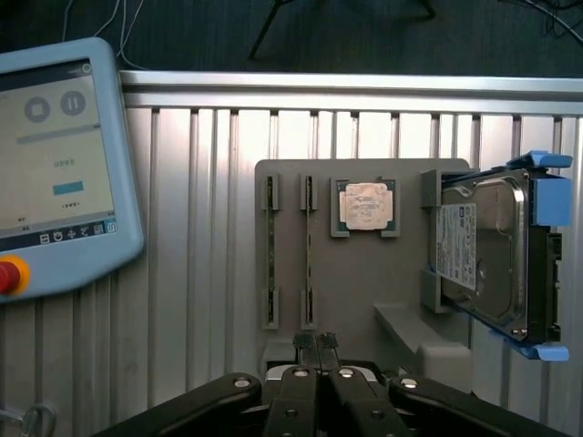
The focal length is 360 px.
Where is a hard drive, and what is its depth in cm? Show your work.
Position in the image: (498, 254)
Edge pixels: (494, 328), (505, 167)
Size in the image = sqrt((505 - 494)**2 + (328 - 167)**2) = 161 px
True size ~ 10.2 cm
Distance from the camera = focal length * true size / size in the image = 360 * 10.2 / 161 = 22.8 cm
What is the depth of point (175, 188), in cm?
35.9
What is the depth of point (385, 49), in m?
1.153
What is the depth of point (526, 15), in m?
1.155
